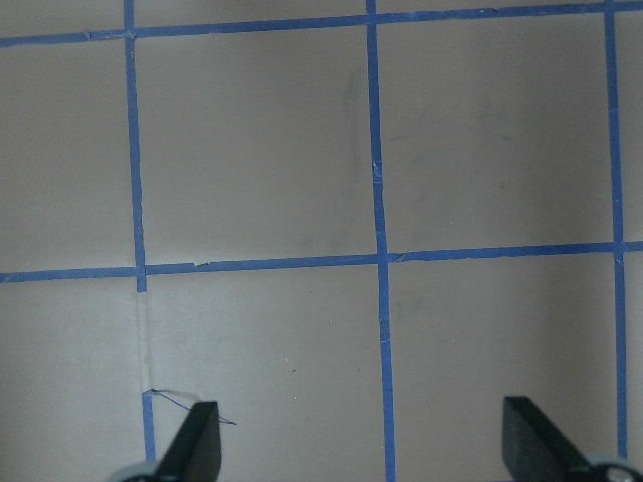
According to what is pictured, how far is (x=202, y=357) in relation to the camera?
0.479 metres

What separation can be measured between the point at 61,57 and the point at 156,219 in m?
0.189

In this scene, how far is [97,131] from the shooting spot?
0.472m

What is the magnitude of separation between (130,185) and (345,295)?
24.5cm

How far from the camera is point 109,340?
47.9cm

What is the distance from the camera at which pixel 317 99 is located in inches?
18.44

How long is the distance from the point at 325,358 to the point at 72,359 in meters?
0.260

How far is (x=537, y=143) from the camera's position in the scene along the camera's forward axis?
0.468 meters

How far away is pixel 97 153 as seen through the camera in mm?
473

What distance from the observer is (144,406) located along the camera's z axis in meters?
0.481

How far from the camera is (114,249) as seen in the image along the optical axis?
47.6 centimetres

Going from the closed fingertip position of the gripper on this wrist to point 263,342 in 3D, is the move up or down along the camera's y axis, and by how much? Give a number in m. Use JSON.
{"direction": "down", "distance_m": 0.047}

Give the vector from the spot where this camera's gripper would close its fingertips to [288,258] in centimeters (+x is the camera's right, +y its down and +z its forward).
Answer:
(-4.7, -4.0, 31.5)

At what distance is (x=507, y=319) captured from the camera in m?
0.474

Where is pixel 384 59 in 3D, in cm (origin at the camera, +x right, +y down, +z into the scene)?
(6.0, -18.1, 46.6)

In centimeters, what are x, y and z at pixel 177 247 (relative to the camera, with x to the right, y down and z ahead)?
(-14.9, 0.7, 47.5)

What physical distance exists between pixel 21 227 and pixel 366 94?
376 millimetres

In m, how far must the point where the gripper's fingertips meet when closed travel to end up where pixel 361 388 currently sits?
0.332

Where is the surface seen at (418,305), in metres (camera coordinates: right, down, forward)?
(0.096, 0.066, 0.475)

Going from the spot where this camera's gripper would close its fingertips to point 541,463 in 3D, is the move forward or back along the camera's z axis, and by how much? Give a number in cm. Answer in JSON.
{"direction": "back", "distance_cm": 4.1}

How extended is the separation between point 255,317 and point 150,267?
119 millimetres

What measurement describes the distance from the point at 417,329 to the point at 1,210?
442mm
